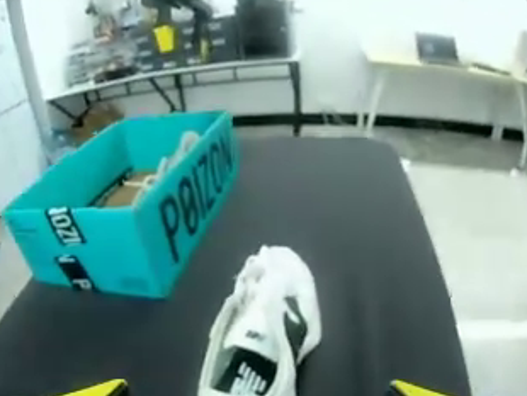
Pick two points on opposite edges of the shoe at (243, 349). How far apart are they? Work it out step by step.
Physical size ≈ 8.8 cm
Edge pixels: (210, 340), (297, 365)
Size in the image = √((297 − 210)² + (365 − 340)²) = 91 px
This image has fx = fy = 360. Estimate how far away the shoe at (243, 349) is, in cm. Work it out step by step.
Distance from the camera = focal length × physical size / size in the image = 360 × 8.8 / 91 = 34.8 cm
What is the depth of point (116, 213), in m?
0.415
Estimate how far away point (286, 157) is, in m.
0.855
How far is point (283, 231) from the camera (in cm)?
61.4
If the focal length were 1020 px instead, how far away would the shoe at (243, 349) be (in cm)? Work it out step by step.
Distance from the camera = focal length × physical size / size in the image = 1020 × 8.8 / 91 = 98.6 cm
